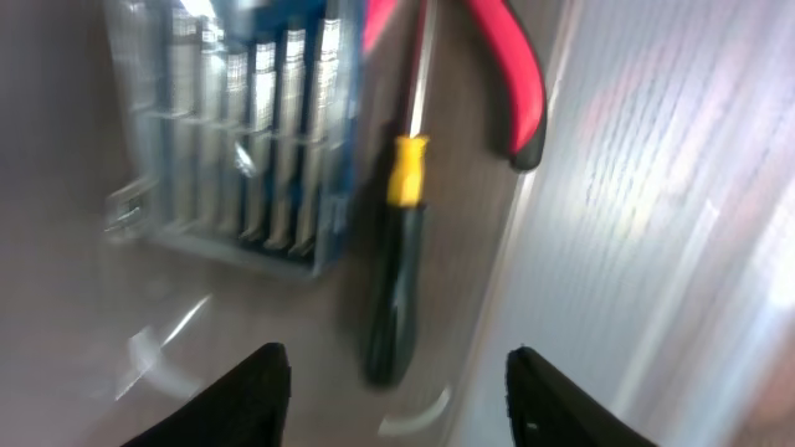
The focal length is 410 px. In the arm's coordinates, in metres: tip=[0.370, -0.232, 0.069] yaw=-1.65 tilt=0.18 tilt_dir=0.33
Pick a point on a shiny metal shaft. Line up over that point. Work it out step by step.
Shiny metal shaft: pixel (291, 98)
Where the gripper would land: (410, 265)
Gap right in the picture ≈ -0.041 m
Gap up in the picture ≈ 0.060 m
Picture right, in the arm's axes = (cos(yaw), sin(yaw)) = (cos(-1.65), sin(-1.65)) = (-0.079, -0.997)
Picture up, in the arm's axes = (-sin(yaw), cos(yaw)) = (0.997, -0.079)
Move = gap right × picture right + gap up × picture up = -0.041 × (-0.079, -0.997) + 0.060 × (0.997, -0.079) = (0.063, 0.036) m
New position = tip + move = (0.370, -0.232) + (0.063, 0.036) = (0.433, -0.196) m
Length of the move = √(0.063² + 0.036²) = 0.073 m
Lined up before the move (within 0.02 m)? 0.073 ≥ 0.02, so no
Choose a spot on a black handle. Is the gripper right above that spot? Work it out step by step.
Black handle: pixel (390, 340)
Where the gripper would land: (410, 265)
Gap right in the picture ≈ -0.007 m
Gap up in the picture ≈ -0.036 m
Picture right, in the arm's axes = (cos(yaw), sin(yaw)) = (cos(-1.65), sin(-1.65)) = (-0.079, -0.997)
Picture up, in the arm's axes = (-sin(yaw), cos(yaw)) = (0.997, -0.079)
Move = gap right × picture right + gap up × picture up = -0.007 × (-0.079, -0.997) + (-0.036) × (0.997, -0.079) = (-0.035, 0.010) m
New position = tip + move = (0.370, -0.232) + (-0.035, 0.010) = (0.335, -0.222) m
Length of the move = √((-0.035)² + 0.010²) = 0.036 m
Lined up (within 0.02 m)? 0.036 ≥ 0.02, so no
